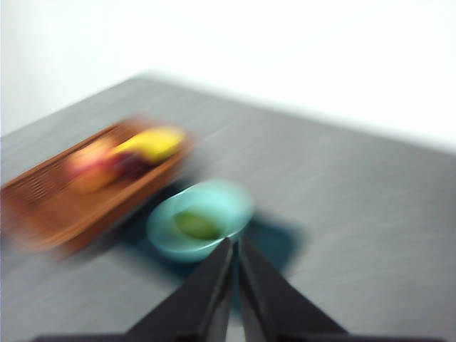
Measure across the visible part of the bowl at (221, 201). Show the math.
Physical size: about 18.1 cm
Edge pixels: (154, 245), (248, 195)
Size in pixels = sqrt((248 - 154)^2 + (245 - 195)^2) = 106 px
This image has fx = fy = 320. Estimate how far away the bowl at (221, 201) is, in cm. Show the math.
Depth = focal length * physical size / size in pixels = 320 * 18.1 / 106 = 54.6 cm
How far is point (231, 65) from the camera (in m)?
0.85
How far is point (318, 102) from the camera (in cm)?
77.9
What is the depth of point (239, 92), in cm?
88.1
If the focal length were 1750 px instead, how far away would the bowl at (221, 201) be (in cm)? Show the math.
Depth = focal length * physical size / size in pixels = 1750 * 18.1 / 106 = 298.8 cm
